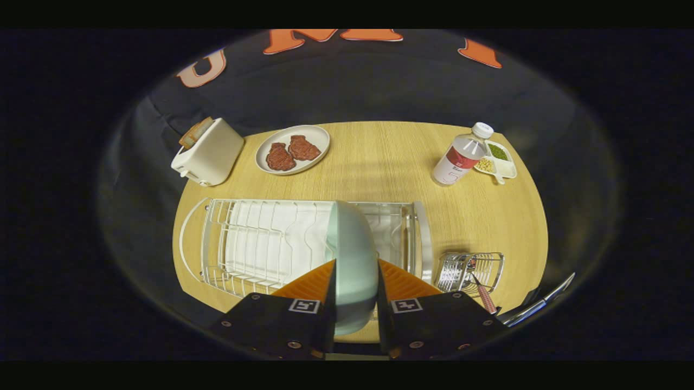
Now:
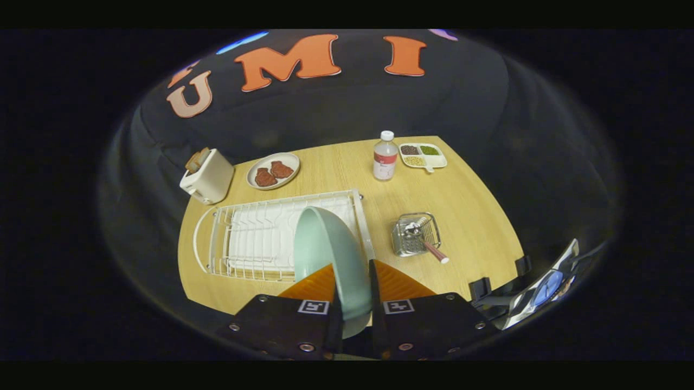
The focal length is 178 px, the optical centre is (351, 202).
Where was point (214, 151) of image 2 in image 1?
[218, 122]
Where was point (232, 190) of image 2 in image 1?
[236, 171]
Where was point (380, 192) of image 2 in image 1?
[437, 201]
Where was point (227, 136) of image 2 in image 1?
[240, 102]
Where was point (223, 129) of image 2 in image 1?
[236, 95]
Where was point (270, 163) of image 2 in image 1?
[289, 138]
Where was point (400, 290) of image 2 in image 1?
on the gripper
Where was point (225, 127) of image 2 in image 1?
[236, 90]
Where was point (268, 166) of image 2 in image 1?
[286, 141]
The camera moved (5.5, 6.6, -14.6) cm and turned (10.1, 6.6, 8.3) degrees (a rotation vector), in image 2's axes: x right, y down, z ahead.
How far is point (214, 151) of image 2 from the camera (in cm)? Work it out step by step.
In image 1: (218, 122)
Lens distortion: too large to triangulate
Depth by eye ≈ 45.6 cm
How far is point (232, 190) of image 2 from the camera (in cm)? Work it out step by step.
In image 1: (236, 171)
Lens distortion: too large to triangulate
Depth by eye ≈ 52.0 cm
